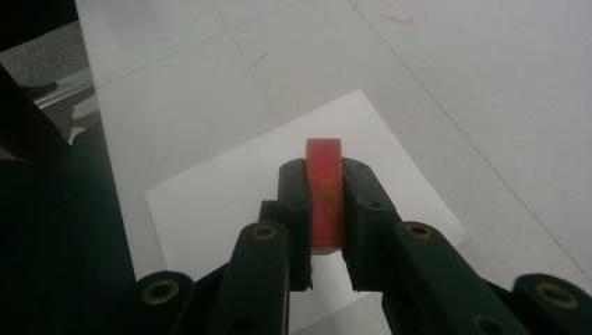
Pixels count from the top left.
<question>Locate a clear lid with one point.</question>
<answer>I don't see any clear lid in this image.</answer>
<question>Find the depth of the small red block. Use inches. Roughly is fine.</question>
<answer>I'd estimate 4 inches.</answer>
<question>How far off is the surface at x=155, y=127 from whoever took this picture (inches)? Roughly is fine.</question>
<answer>Depth: 8 inches.</answer>
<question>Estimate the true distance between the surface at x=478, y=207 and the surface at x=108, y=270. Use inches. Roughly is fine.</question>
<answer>About 8 inches apart.</answer>
